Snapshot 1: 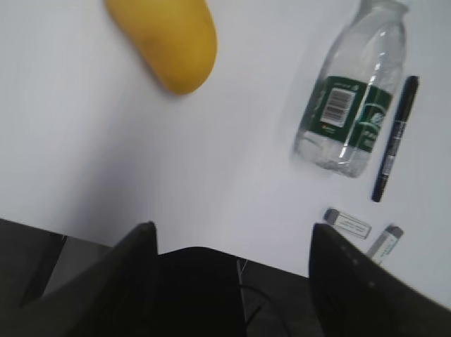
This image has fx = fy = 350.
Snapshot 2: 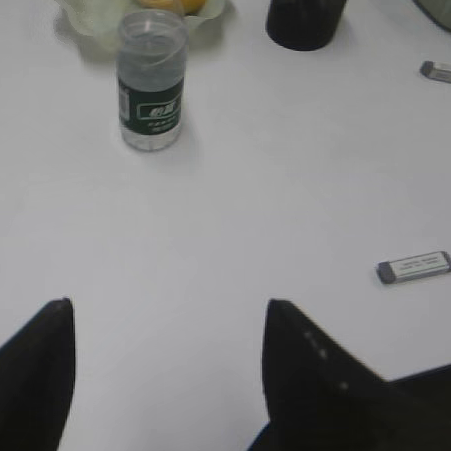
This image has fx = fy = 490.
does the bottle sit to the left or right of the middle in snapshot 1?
right
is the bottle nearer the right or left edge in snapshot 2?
left
